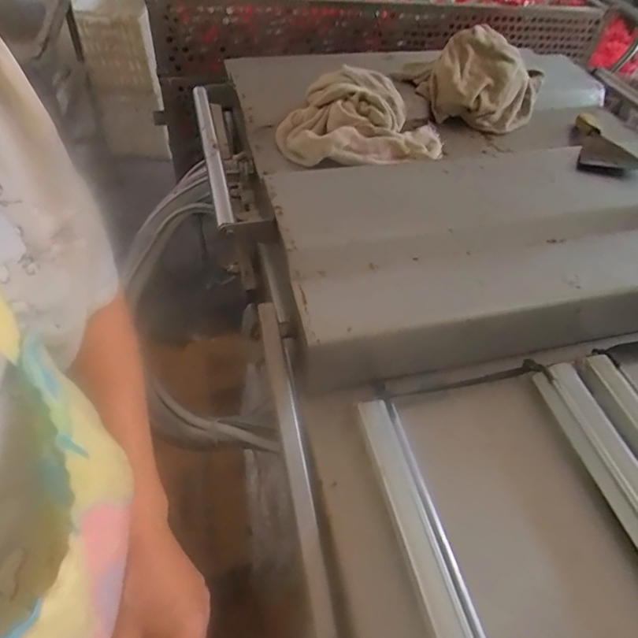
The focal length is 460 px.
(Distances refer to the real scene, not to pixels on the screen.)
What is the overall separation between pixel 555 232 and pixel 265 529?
37.19 inches

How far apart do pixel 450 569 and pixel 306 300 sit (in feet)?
0.947

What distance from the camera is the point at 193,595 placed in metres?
0.331

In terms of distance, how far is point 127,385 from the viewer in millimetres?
366

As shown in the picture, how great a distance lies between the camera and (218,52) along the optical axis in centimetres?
103.6

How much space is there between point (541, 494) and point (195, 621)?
1.198 feet

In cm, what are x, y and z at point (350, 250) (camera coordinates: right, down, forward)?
(3.7, -8.1, 54.3)

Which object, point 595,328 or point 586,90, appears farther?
point 586,90

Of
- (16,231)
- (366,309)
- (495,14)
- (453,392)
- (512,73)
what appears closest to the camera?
(16,231)

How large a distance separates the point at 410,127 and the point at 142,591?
0.728 meters

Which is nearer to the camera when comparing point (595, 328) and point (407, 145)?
point (595, 328)

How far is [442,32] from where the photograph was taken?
115.3 cm

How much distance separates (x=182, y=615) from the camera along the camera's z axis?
1.017 feet

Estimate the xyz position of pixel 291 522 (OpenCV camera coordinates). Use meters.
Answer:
(-0.069, 0.501, 1.143)

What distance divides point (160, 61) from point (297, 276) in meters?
0.782

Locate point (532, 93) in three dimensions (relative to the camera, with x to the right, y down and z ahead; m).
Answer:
(0.373, -0.395, 0.813)

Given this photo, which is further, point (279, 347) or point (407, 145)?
point (407, 145)

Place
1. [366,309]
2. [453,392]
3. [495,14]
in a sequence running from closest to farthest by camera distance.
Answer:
[366,309] → [453,392] → [495,14]

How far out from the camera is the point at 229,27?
3.364ft

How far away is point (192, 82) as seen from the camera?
1.063 metres

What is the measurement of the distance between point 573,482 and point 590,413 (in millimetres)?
75

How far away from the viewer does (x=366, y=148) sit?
0.682m

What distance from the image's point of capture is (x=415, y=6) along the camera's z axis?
1175 millimetres
